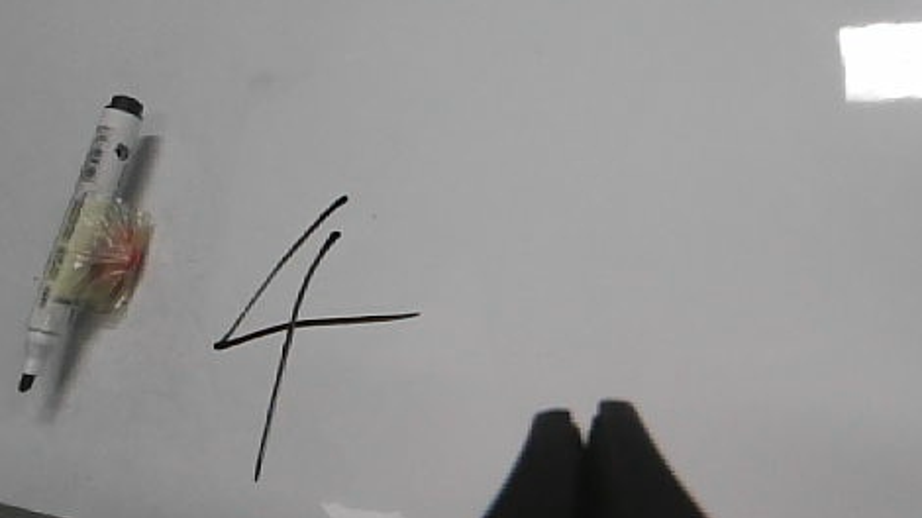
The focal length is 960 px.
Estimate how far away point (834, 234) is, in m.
0.305
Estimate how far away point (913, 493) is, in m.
0.271
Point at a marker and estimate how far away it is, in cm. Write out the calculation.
Pixel: (112, 150)
Endpoints: (23, 391), (130, 96)
Apparent size = √((130 - 23)² + (391 - 96)²) = 314 px
Actual size ≈ 13.4 cm
Depth = focal length · actual size / apparent size = 960 · 13.4 / 314 = 41.0 cm
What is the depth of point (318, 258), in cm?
38.7
